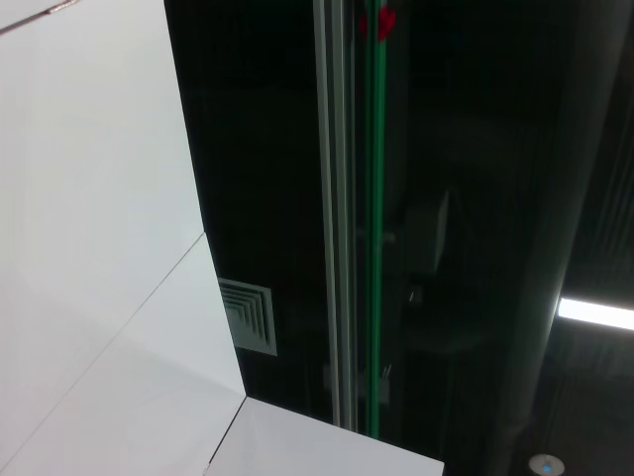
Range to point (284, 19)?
2.17 m.

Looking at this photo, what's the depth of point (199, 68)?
2.37 m.

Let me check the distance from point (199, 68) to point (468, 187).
1.18 m.

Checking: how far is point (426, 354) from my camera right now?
3.07 m.

